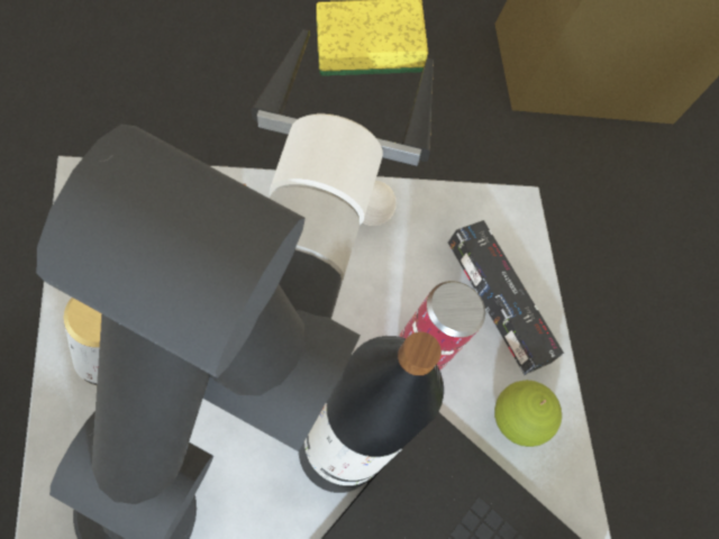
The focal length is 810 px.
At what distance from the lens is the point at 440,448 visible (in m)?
0.905

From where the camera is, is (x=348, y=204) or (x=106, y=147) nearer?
(x=106, y=147)

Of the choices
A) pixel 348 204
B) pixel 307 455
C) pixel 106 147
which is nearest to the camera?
pixel 106 147

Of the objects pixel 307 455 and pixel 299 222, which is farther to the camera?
pixel 307 455

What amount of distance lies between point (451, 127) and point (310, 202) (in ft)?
5.261

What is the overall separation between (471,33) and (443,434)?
1.629 metres

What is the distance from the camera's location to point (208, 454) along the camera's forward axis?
650 millimetres

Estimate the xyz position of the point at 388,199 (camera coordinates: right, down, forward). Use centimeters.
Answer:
(3.5, -8.6, 99.2)

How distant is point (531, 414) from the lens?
35.00 inches

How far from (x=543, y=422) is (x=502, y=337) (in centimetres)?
14.1

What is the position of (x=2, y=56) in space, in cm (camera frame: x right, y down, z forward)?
(-85.0, -50.8, 188.7)

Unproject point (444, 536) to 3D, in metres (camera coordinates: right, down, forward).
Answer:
(0.090, 0.284, 0.861)

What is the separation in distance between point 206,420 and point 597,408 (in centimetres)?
119.9

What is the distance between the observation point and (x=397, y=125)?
207.0 centimetres

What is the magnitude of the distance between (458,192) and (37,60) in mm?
1284

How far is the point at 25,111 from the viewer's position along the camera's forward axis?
6.015 ft

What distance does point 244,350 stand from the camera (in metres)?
0.445

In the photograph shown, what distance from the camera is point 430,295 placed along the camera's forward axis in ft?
2.838

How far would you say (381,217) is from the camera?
0.995 metres

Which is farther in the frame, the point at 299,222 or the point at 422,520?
the point at 422,520

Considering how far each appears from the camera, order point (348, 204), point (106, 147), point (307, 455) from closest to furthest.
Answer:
point (106, 147) → point (348, 204) → point (307, 455)

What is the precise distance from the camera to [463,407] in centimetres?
94.7

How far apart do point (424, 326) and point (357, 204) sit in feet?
1.052
